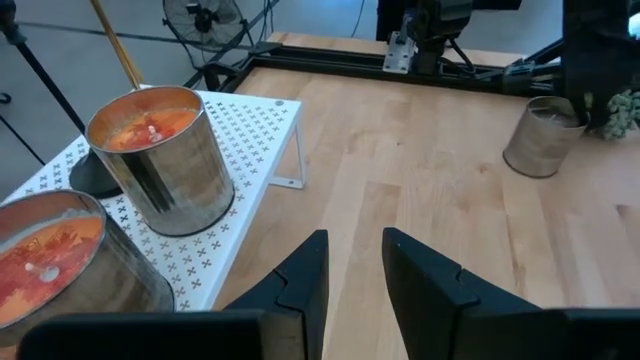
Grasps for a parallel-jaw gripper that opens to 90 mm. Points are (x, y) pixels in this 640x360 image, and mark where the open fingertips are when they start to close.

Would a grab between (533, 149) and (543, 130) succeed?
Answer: Yes

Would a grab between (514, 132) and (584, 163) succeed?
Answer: No

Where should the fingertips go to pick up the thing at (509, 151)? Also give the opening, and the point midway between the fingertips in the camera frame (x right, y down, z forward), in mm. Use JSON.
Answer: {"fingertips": [[509, 123], [578, 150]], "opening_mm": 90, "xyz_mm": [301, -64, 440]}

